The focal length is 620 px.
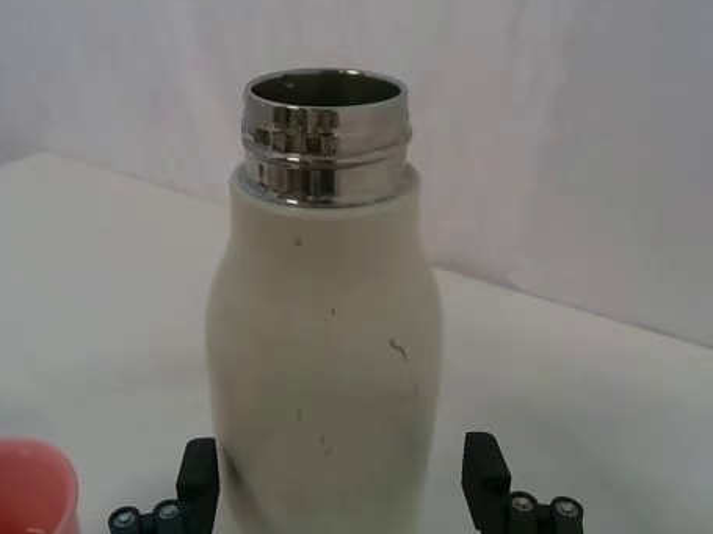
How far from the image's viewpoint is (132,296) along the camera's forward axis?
47.6cm

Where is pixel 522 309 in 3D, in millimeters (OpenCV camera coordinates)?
(123, 31, 469)

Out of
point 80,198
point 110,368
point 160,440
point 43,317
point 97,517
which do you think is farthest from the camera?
point 80,198

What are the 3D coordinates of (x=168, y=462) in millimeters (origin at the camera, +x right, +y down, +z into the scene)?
(-102, 107, 330)

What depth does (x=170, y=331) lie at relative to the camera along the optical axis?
0.437 metres

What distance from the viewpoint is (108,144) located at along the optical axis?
2.178 ft

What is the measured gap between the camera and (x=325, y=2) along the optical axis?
0.449 metres

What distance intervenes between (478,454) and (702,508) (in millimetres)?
215

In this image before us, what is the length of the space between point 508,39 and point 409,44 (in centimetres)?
6.9

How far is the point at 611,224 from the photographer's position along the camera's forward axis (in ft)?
1.395

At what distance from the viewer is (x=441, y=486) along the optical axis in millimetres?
323

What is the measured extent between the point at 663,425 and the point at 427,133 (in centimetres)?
24.6

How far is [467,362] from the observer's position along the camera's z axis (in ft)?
1.355

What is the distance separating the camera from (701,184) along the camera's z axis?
15.20 inches

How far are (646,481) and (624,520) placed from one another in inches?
1.27

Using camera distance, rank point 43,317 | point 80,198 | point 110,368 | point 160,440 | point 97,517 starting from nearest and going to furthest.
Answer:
point 97,517, point 160,440, point 110,368, point 43,317, point 80,198

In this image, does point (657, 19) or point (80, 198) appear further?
point (80, 198)

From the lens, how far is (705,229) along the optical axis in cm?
39.7

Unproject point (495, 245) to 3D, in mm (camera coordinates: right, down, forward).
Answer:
(105, -17, 478)

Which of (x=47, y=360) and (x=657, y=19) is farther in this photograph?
(x=47, y=360)

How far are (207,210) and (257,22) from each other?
20.0 cm

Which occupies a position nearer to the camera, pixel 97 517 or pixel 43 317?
pixel 97 517

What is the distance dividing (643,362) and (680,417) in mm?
52
